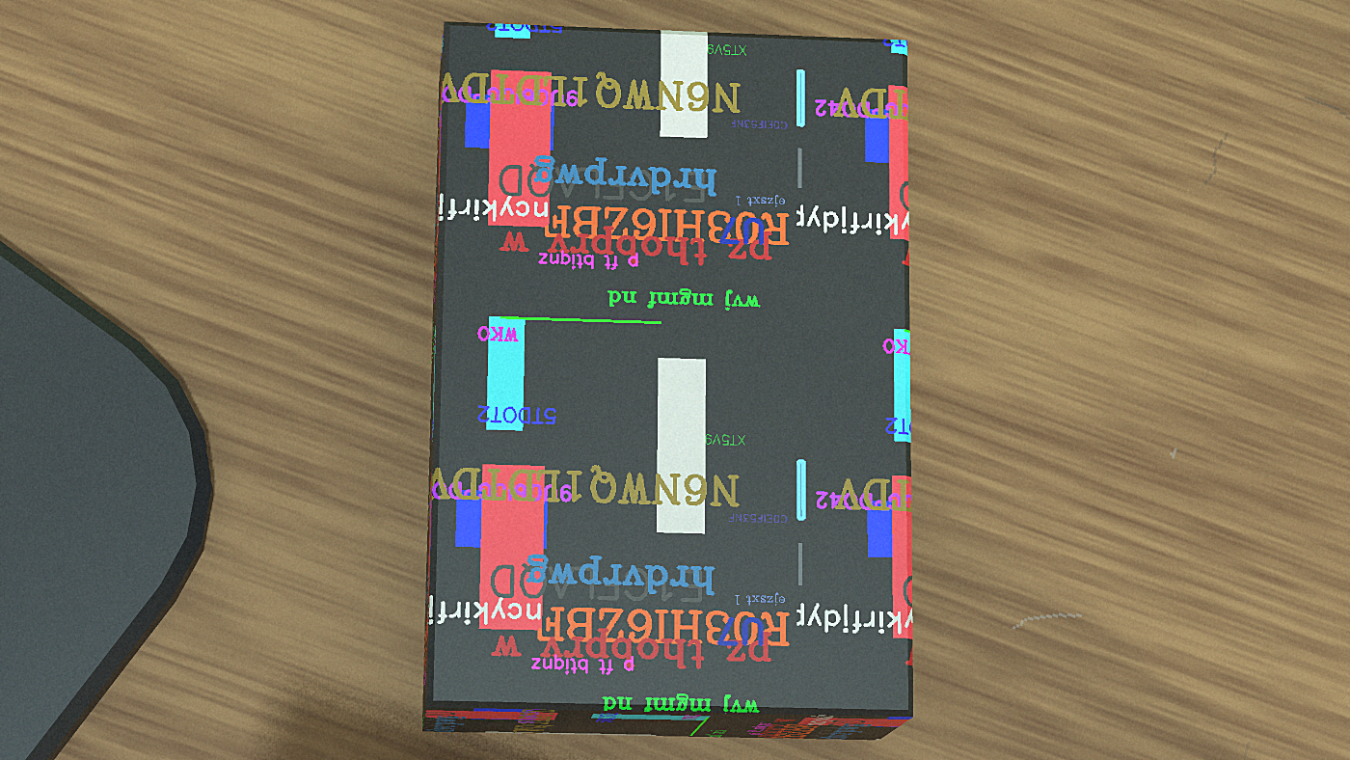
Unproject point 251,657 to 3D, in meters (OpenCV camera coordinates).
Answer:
(-0.059, 0.039, 0.438)

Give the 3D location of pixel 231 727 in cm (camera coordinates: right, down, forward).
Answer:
(-6.1, 4.8, 43.5)

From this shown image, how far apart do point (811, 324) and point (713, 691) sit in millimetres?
52

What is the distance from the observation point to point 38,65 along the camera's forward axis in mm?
454

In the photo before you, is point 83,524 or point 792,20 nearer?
point 83,524

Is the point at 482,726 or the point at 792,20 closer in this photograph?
the point at 482,726

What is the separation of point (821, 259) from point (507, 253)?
0.140 feet

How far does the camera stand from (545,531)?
41.6 centimetres

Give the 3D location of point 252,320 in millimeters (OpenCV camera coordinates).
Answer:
(-60, -8, 448)

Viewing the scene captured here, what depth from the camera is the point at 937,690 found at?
446 mm

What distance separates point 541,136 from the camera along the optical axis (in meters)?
0.428

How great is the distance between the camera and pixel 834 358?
425mm

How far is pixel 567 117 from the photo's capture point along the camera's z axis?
1.407 ft

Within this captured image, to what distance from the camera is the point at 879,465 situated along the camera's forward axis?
42.2 centimetres

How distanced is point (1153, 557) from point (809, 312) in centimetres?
6.8

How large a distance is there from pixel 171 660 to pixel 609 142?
9.4 centimetres

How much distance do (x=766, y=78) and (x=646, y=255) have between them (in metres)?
0.030

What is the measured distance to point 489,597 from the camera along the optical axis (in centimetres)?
41.3

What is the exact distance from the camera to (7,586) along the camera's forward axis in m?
0.427

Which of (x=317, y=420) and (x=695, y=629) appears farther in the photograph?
(x=317, y=420)

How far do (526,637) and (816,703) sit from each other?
3.9 cm
